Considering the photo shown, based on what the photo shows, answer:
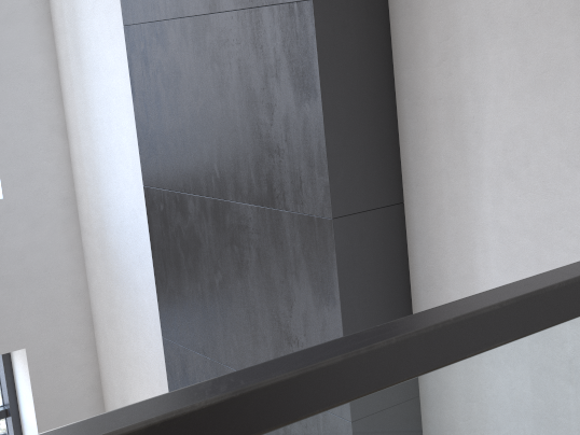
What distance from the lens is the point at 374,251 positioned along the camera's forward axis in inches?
132

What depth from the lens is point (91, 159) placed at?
5.83m

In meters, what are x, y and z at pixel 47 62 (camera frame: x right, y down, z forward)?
(-1.48, -0.95, 5.97)

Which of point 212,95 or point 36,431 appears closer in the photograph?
point 212,95

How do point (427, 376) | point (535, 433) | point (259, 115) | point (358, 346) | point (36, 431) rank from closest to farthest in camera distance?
point (358, 346)
point (427, 376)
point (535, 433)
point (259, 115)
point (36, 431)

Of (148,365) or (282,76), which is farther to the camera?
(148,365)

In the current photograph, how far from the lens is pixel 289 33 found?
3.26 m

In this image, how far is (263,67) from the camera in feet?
11.3

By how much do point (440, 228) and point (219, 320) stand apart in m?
1.22

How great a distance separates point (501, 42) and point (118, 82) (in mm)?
2905

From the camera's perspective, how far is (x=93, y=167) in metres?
5.83

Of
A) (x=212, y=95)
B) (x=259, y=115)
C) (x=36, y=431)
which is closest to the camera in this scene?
(x=259, y=115)

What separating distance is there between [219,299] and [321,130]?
1135 millimetres

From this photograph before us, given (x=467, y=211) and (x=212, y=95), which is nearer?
(x=467, y=211)

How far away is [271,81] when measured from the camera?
11.2ft

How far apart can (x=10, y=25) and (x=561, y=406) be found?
526 centimetres

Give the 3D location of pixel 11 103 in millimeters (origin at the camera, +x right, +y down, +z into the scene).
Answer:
(-1676, -688, 5872)

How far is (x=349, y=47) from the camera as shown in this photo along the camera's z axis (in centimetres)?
321

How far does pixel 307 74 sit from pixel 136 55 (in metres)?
1.34

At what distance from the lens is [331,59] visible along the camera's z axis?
3177mm

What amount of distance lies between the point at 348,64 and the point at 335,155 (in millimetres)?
313

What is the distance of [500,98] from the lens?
2923mm

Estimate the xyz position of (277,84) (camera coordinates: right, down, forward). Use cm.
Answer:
(-4, -47, 338)
